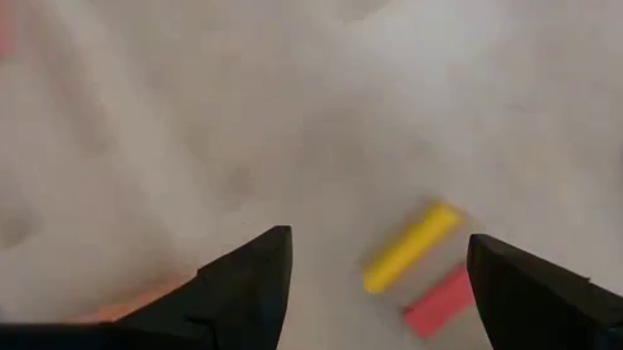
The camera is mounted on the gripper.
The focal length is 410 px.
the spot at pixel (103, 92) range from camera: 29.6 centimeters
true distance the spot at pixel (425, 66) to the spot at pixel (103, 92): 22.0 centimeters
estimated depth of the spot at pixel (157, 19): 28.3 centimeters
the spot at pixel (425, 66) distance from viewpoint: 26.4 centimeters
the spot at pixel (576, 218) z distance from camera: 26.4 centimeters
